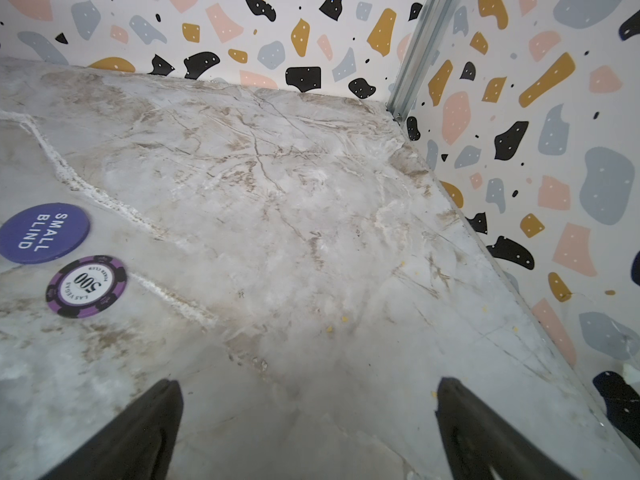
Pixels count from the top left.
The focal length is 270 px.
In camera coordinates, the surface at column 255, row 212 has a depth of 23.0 centimeters.
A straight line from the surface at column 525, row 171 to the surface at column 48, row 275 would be 42.3 centimeters long.
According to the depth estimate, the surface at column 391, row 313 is 19.9 centimeters from the camera.
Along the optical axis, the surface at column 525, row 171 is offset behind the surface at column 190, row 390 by 15.7 centimeters.
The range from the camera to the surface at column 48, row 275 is 15.9 centimeters.
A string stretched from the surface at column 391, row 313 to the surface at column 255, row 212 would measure 13.3 centimeters.
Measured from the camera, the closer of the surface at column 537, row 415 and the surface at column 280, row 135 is the surface at column 537, row 415.
